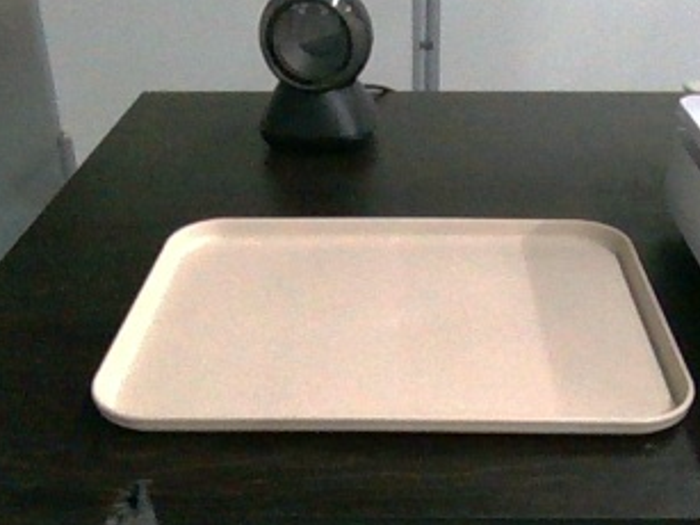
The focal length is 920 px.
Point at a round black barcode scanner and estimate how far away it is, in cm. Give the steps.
Position in the image: (313, 21)
Opposite edges: (267, 63), (365, 63)
Apparent size = 365 - 267 = 98 px
Physical size: about 8.1 cm
Distance from the camera = focal length * physical size / apparent size = 920 * 8.1 / 98 = 76.0 cm
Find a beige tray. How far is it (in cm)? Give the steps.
Position in the image: (267, 322)
Opposite edges: (124, 324), (667, 327)
Apparent size = sqrt((667 - 124)^2 + (327 - 324)^2) = 543 px
Physical size: about 30.2 cm
Distance from the camera = focal length * physical size / apparent size = 920 * 30.2 / 543 = 51.2 cm
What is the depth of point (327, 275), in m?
0.58
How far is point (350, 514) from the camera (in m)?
0.40
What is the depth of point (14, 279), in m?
0.58
